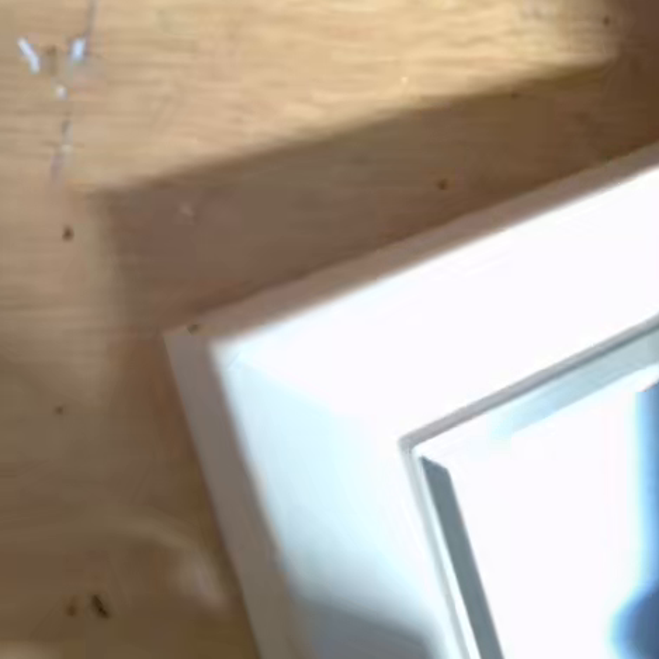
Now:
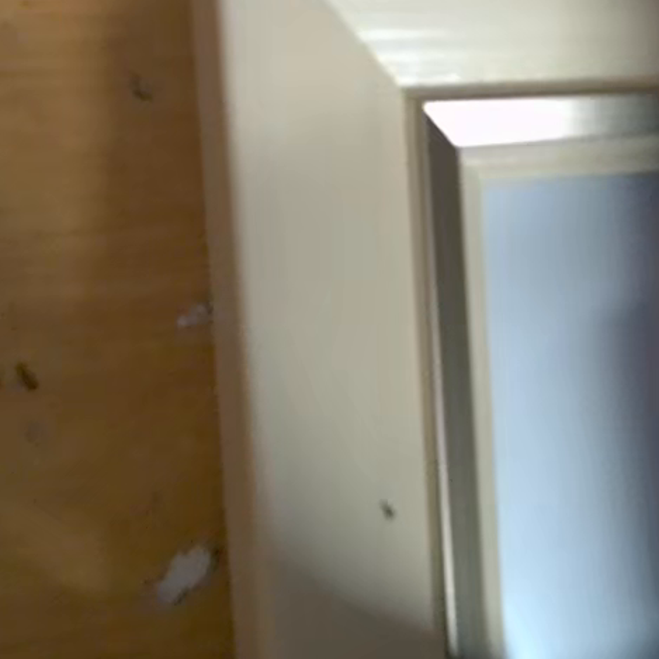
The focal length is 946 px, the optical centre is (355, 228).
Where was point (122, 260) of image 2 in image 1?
[190, 496]
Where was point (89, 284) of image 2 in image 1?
[160, 518]
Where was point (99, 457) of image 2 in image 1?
out of view
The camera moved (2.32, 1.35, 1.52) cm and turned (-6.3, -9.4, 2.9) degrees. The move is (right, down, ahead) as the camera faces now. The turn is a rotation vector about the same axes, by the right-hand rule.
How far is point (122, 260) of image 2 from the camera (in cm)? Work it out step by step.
In image 1: (190, 496)
Lens distortion: small, but non-square pixels can throw off triangulation
Estimated depth ≈ 9.3 cm
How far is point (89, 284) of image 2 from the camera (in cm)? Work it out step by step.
In image 1: (160, 518)
Lens distortion: small, but non-square pixels can throw off triangulation
Estimated depth ≈ 9.2 cm
